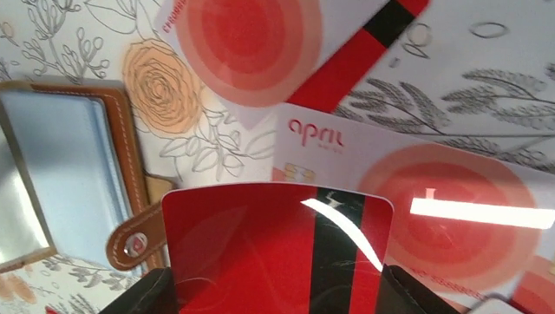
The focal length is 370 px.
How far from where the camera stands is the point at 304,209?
0.270ft

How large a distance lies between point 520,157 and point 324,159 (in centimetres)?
5.7

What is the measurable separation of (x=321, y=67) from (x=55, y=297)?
0.902 ft

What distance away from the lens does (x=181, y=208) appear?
8.2 cm

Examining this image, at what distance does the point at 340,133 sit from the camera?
0.121 metres

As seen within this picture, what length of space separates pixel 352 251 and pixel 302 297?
0.019 m

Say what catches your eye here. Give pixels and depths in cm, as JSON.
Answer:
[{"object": "wallet", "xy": [69, 160], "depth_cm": 17.3}]

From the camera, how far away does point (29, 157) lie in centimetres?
18.7

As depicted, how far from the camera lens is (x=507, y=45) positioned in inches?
3.66

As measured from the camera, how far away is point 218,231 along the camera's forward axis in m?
0.084

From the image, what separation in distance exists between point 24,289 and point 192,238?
29.0 centimetres

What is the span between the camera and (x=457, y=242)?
0.119 metres

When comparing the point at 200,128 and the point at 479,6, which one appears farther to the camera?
the point at 200,128

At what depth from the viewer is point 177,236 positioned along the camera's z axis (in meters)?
0.085

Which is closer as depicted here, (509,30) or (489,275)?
(509,30)

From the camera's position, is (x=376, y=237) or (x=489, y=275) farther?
(x=489, y=275)

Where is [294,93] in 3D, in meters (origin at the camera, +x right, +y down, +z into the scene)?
(0.006, -0.021, 0.123)

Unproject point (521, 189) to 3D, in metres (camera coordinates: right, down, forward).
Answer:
(0.069, 0.009, 0.105)
